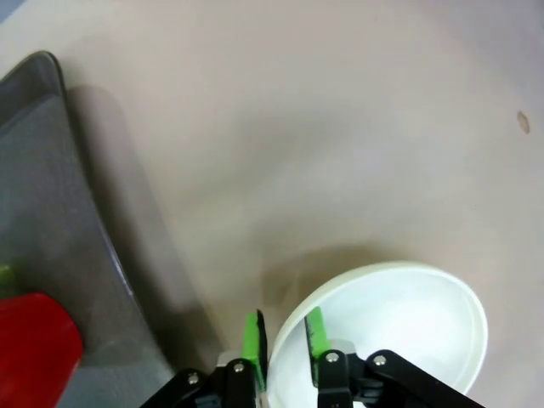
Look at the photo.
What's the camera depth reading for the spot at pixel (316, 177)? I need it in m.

Roughly 0.157 m from the viewpoint.

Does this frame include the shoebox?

No.

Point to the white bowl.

(399, 332)

